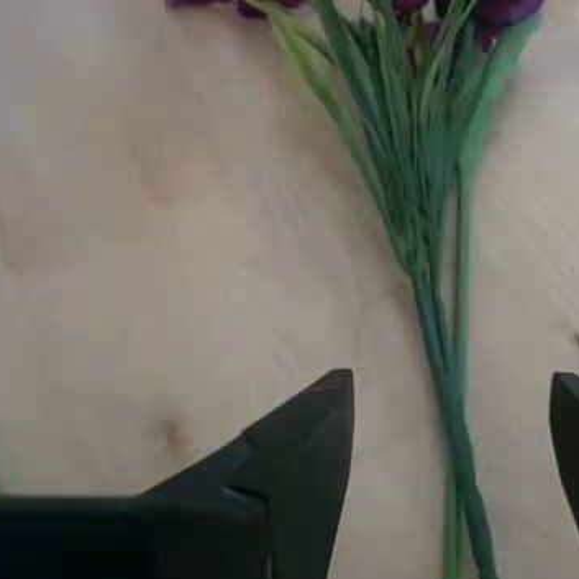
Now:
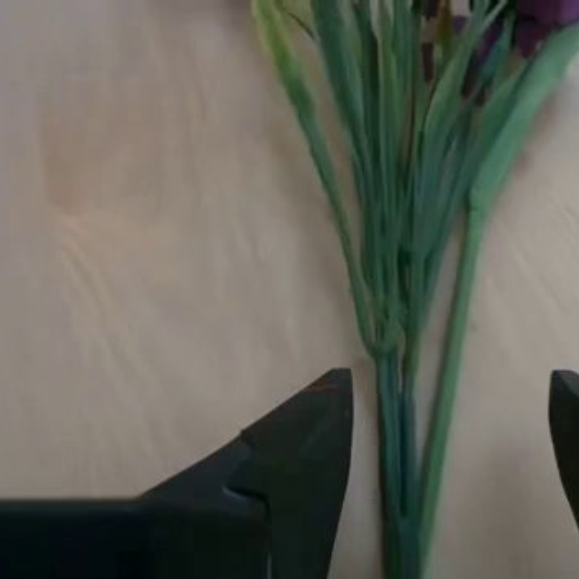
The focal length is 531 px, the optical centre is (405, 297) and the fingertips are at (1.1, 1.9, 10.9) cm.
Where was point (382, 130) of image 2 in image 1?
[394, 123]
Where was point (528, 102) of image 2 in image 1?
[493, 87]
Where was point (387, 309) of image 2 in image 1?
[416, 249]
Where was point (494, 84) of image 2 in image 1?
[465, 76]
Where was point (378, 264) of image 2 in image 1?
[406, 219]
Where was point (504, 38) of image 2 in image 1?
[468, 39]
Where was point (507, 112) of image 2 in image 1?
[478, 96]
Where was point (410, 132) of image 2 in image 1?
[410, 122]
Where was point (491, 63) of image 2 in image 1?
[461, 58]
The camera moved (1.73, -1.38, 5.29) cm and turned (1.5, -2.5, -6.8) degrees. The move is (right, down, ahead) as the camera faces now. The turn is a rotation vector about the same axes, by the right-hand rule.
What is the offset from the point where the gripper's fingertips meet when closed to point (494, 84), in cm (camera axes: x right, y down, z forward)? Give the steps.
Same point in image 1: (465, 76)
Lens distortion: small
With the camera's turn undone = (465, 76) rotated by (-1.5, 2.5, 6.8) degrees = (513, 101)
Disparity in x = 513 − 494 = 19 px
Pixels from centre = 513 − 405 = 108 px
Depth = (focal length × move right − pixels from centre × move ahead) ÷ disparity = (531 × 1.73 − 108 × 5.29) ÷ 19 = (918.63 − 571.32) ÷ 19 = 347.31 ÷ 19 = 18.3 cm
Right of the camera = (x − centre x) × depth ÷ focal length = (494 − 405) × 18.3 ÷ 531 = 3.1 cm
Down from the camera = (y − centre y) × depth ÷ focal length = (84 − 297) × 18.3 ÷ 531 = -7.3 cm
Offset = (right, down, depth) − fingertips = (3.1, -7.3, 18.3) − (1.1, 1.9, 10.9) = (2.0, -9.2, 7.4) cm
Is that point where the fingertips would close? no
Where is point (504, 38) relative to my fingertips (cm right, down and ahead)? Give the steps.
Same point in image 1: (468, 39)
Lens distortion: small
With the camera's turn undone = (468, 39) rotated by (-1.5, 2.5, 6.8) degrees = (520, 65)
Disparity in y = 65 − 38 = 27 px
Pixels from centre = 65 − 297 = -232 px
Depth = (focal length × move down − pixels from centre × move ahead) ÷ disparity = (531 × (-1.38) − (-232) × 5.29) ÷ 27 = (-732.78 − (-1227.28)) ÷ 27 = 494.5 ÷ 27 = 18.3 cm
Right of the camera = (x − centre x) × depth ÷ focal length = (504 − 405) × 18.3 ÷ 531 = 3.4 cm
Down from the camera = (y − centre y) × depth ÷ focal length = (38 − 297) × 18.3 ÷ 531 = -8.9 cm
Offset = (right, down, depth) − fingertips = (3.4, -8.9, 18.3) − (1.1, 1.9, 10.9) = (2.3, -10.8, 7.4) cm
Is that point where the fingertips would close? no
